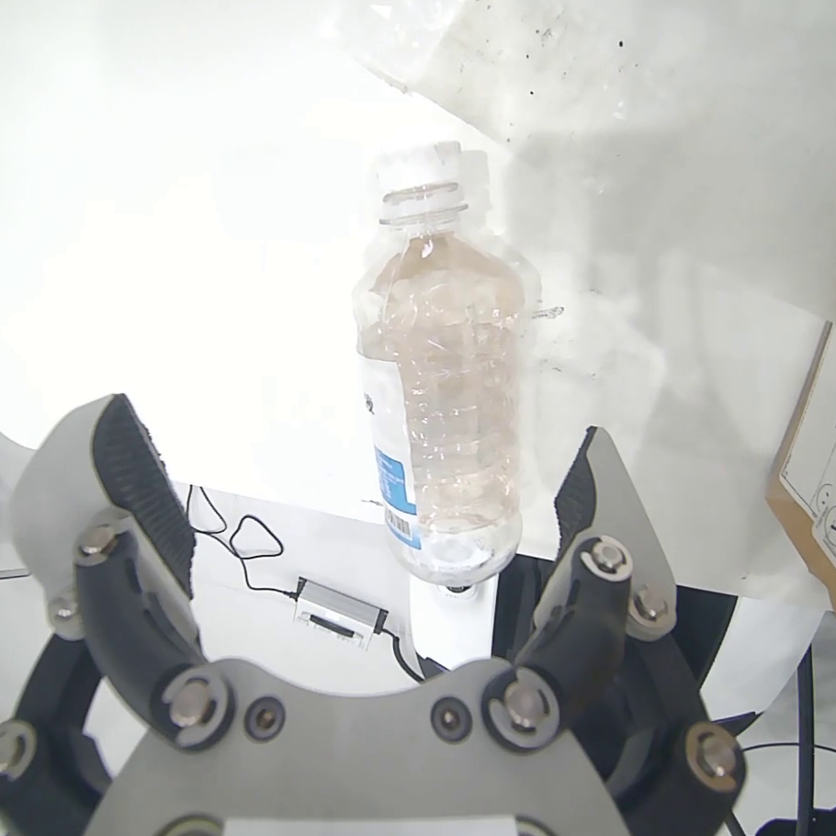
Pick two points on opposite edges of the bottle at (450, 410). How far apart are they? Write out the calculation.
Actual size ≈ 18.8 cm
Opposite edges: (423, 147), (468, 585)
Size in the image = √((468 − 423)² + (585 − 147)²) = 440 px
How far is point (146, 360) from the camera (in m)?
0.275
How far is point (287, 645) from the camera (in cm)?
150.5
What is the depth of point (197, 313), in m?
0.247
